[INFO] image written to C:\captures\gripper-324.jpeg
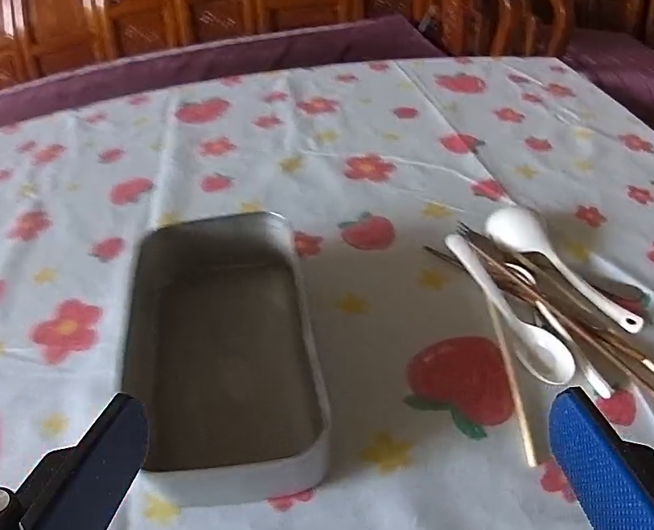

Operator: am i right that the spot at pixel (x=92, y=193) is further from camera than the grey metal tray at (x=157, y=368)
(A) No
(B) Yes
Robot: (B)
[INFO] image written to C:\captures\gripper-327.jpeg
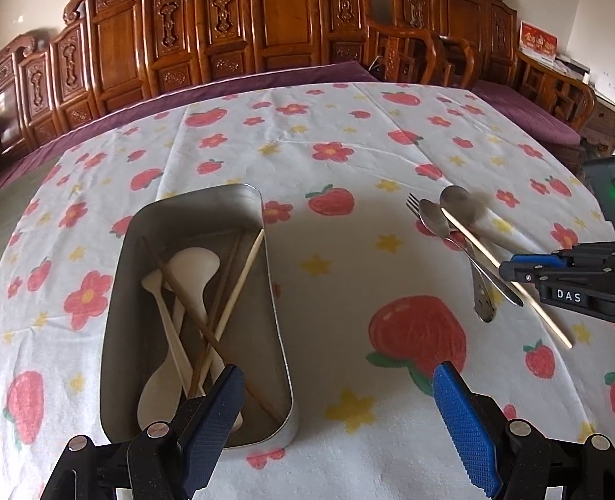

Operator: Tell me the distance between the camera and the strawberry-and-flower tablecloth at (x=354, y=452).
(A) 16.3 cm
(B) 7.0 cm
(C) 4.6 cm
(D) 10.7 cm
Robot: (A)
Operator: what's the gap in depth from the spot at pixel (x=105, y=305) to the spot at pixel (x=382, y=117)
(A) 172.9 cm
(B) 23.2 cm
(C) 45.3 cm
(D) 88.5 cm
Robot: (B)
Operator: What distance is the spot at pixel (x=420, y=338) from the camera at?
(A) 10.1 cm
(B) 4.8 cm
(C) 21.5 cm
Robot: (C)
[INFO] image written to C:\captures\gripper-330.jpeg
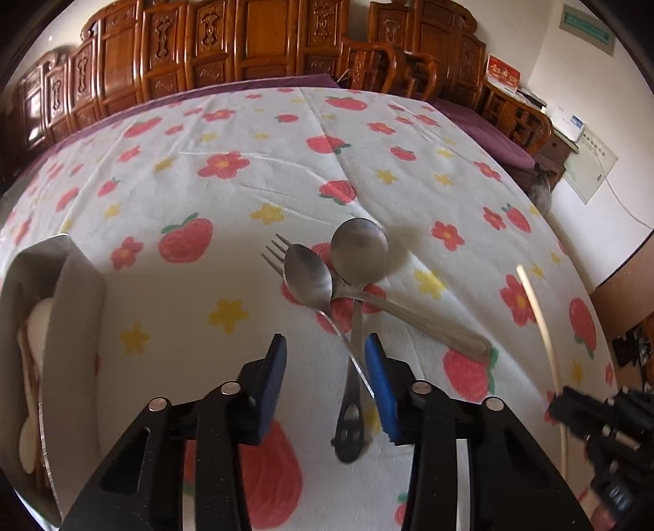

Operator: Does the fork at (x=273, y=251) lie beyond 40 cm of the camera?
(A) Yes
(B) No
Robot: (B)
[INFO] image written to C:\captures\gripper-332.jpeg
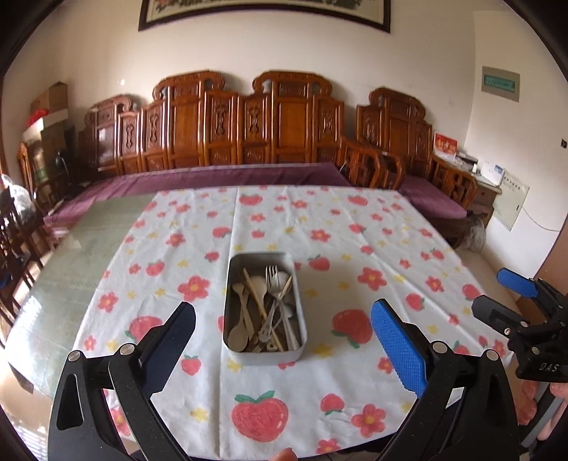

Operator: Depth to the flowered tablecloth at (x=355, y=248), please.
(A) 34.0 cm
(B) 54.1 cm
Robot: (B)
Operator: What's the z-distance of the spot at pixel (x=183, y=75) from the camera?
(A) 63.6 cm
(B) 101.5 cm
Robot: (B)
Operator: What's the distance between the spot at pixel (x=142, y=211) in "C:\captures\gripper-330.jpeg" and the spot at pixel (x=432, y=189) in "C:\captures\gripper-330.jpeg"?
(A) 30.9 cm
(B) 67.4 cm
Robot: (A)
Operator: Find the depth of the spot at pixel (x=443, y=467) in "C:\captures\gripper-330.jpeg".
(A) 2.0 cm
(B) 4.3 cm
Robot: (B)
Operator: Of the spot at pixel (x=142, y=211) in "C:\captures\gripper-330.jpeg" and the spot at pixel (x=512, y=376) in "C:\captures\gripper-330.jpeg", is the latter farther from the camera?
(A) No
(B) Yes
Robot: (A)
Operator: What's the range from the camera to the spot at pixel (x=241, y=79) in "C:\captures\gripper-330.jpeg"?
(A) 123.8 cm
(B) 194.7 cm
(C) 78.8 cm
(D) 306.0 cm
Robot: (C)
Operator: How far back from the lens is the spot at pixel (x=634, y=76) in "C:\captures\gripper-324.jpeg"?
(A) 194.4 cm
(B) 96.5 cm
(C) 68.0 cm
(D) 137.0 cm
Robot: (B)
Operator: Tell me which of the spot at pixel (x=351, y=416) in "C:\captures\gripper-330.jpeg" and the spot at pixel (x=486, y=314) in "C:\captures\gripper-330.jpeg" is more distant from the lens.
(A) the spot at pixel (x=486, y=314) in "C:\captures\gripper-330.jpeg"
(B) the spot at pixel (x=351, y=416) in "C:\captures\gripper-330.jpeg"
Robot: (A)
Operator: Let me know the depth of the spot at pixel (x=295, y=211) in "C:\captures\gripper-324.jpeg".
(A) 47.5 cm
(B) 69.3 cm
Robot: (A)
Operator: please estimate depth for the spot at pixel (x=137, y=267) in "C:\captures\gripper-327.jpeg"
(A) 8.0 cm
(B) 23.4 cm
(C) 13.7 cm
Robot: (B)
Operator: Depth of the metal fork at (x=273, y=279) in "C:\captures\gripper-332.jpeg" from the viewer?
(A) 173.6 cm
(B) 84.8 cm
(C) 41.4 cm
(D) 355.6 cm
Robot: (C)
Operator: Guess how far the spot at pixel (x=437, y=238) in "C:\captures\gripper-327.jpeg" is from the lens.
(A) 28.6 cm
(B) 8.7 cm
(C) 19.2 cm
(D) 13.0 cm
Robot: (A)
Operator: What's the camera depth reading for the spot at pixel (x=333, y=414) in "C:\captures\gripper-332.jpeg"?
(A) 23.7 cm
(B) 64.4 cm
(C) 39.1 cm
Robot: (A)
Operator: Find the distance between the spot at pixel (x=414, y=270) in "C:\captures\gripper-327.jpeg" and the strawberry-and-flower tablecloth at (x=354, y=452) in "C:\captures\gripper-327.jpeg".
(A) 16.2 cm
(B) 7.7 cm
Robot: (A)
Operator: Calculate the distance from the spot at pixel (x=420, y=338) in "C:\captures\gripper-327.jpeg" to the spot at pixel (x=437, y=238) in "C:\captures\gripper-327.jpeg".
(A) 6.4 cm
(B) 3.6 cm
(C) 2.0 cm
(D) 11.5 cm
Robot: (D)
